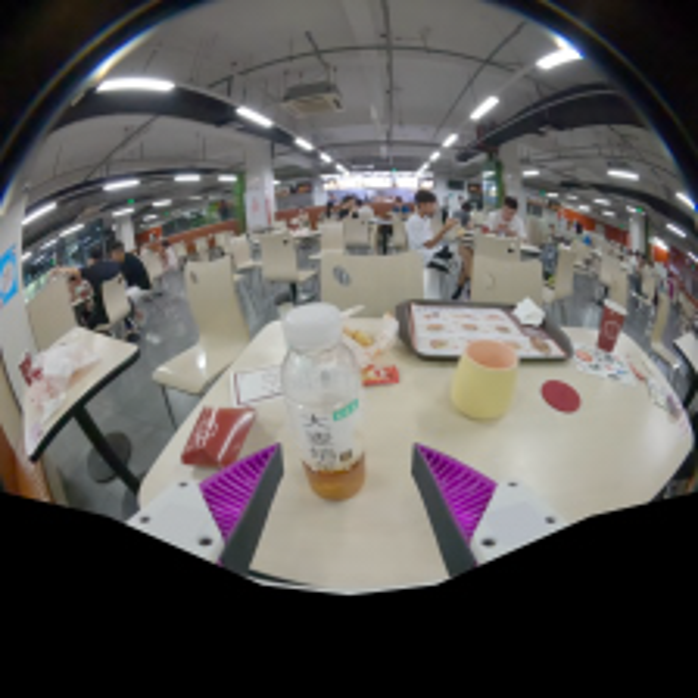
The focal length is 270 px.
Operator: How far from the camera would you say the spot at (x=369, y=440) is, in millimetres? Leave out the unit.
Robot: 346
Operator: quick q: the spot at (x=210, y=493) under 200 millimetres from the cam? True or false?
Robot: true
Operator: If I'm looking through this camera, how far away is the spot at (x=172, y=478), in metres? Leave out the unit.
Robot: 0.281
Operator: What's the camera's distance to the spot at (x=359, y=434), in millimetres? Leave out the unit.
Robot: 236
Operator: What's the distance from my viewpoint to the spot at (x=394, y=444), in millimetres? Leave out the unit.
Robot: 338
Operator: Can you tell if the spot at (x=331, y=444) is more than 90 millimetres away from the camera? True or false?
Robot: true
